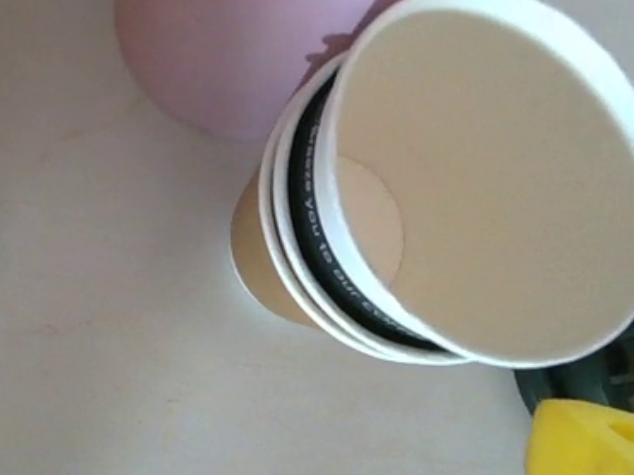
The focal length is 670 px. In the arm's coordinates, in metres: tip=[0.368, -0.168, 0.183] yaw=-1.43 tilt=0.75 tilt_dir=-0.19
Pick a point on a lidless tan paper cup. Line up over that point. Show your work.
Lidless tan paper cup: at (494, 192)
Spot straight below the gripper: (113, 388)
Offset right in the image ≈ 0.095 m
Offset up in the image ≈ 0.056 m
Image right, in the arm's axes = (cos(yaw), sin(yaw)) = (cos(-1.43), sin(-1.43)) = (0.140, -0.990)
Image up, in the arm's axes = (-sin(yaw), cos(yaw)) = (0.990, 0.140)
Move = offset right * image right + offset up * image up = 0.095 * (0.140, -0.990) + 0.056 * (0.990, 0.140) = (0.069, -0.086) m
Target = tip + move = (0.368, -0.168) + (0.069, -0.086) = (0.437, -0.254) m
Length of the move = sqrt(0.069^2 + (-0.086)^2) = 0.110 m
Lined up before the move (within 0.02 m)? 0.110 >= 0.02, so no
